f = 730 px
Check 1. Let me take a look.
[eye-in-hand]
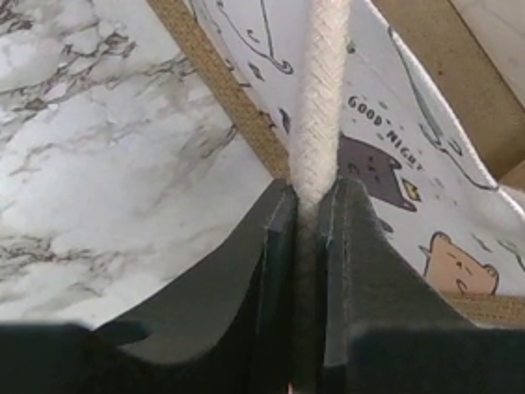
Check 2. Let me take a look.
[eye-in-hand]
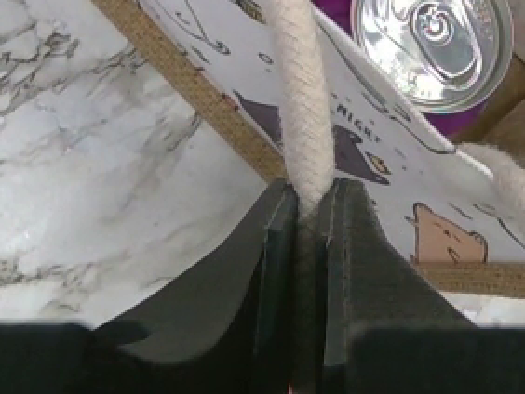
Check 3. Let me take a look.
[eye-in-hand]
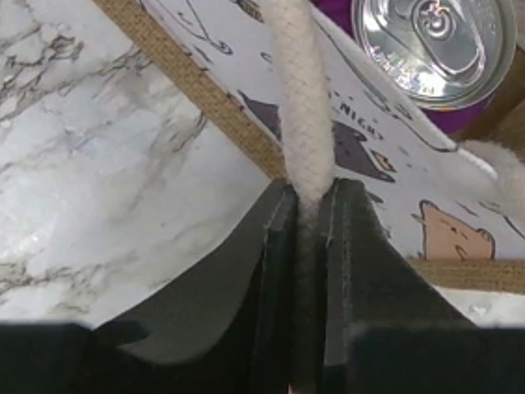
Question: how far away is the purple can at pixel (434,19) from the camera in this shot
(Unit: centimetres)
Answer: 20.7 centimeters

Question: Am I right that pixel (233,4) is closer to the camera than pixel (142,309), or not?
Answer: No

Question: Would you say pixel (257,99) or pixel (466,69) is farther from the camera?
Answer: Pixel (257,99)

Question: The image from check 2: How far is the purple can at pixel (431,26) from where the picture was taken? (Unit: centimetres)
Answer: 20.8 centimeters

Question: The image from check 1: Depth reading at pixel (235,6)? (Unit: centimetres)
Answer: 26.1 centimeters

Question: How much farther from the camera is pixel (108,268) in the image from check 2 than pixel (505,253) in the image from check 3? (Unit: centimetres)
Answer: 9.1 centimeters

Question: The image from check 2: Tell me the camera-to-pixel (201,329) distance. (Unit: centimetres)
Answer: 7.8 centimeters

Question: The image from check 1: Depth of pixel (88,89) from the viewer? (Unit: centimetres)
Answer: 30.9 centimeters

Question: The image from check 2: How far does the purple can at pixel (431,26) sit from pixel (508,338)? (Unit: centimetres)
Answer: 18.7 centimeters

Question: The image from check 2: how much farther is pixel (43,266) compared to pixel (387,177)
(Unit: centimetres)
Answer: 7.9 centimeters

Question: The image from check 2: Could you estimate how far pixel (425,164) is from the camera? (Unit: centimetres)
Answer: 18.6 centimeters

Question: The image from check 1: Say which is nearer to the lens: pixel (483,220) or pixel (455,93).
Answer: Pixel (483,220)

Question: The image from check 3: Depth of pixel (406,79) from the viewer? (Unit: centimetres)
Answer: 20.5 centimeters

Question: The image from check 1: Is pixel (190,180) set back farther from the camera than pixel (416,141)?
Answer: Yes

